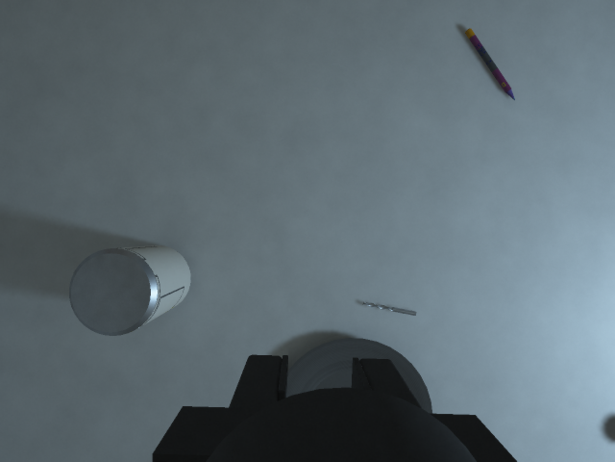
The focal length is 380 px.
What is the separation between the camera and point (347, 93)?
0.434m

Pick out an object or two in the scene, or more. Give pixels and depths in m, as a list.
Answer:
- pen (489, 63): 0.432 m
- can (128, 287): 0.315 m

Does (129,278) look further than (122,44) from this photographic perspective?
No

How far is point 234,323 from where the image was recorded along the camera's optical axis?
427 mm

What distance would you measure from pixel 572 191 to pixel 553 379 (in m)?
0.220

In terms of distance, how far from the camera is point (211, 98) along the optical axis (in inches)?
16.90

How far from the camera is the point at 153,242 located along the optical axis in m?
0.425

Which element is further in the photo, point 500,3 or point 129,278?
point 500,3

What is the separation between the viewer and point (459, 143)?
437 millimetres

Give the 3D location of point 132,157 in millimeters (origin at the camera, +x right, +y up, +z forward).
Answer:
(-198, 83, 426)

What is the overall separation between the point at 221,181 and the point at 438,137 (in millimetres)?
255

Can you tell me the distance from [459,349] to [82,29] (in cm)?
56.4

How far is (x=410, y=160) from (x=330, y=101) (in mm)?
115

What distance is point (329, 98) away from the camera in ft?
1.421

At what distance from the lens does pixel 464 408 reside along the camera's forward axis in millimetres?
433

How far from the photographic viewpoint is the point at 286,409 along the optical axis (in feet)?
0.218

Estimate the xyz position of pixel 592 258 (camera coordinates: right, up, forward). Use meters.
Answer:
(0.333, -0.032, 0.440)
